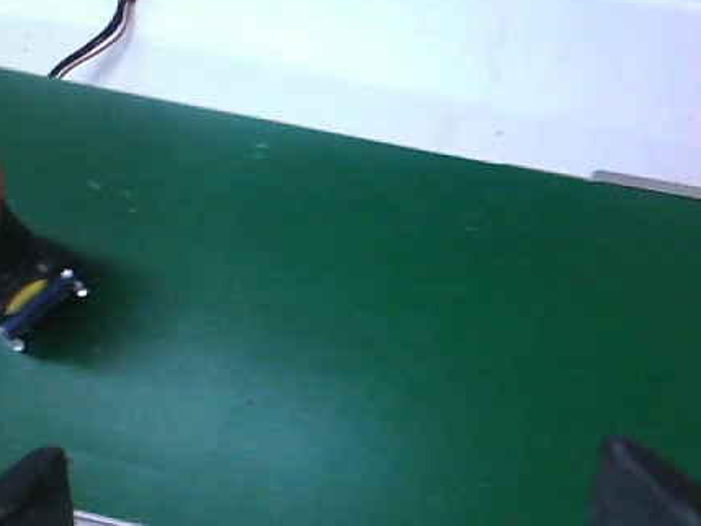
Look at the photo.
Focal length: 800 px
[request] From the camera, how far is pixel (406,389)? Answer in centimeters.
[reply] Close to 25.9 centimeters.
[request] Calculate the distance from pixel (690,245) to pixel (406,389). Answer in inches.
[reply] My estimate is 4.4 inches.
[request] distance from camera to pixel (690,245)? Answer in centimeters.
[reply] Around 28.2 centimeters.
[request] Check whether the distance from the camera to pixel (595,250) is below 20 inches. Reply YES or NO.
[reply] YES
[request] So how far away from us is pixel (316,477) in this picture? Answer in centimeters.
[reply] 24.7 centimeters or so.
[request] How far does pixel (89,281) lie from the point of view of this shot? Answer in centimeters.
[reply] Close to 26.8 centimeters.
